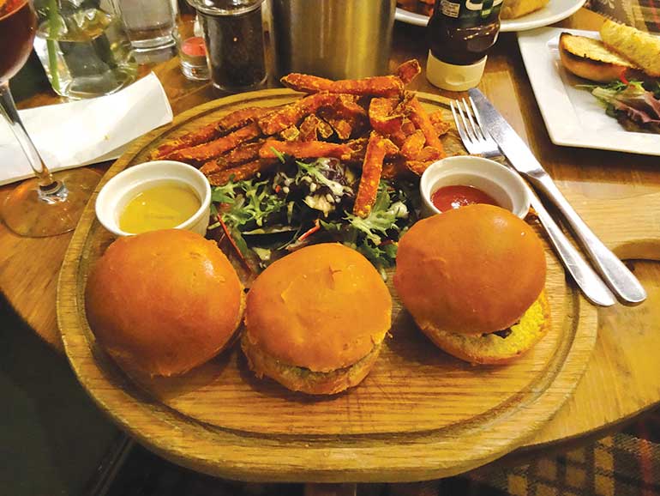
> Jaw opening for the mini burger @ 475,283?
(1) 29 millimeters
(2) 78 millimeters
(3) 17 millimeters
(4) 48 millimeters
(2) 78 millimeters
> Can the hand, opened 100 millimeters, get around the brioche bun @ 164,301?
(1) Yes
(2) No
(1) Yes
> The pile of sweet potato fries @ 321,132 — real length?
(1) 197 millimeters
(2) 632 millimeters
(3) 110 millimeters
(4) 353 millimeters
(1) 197 millimeters
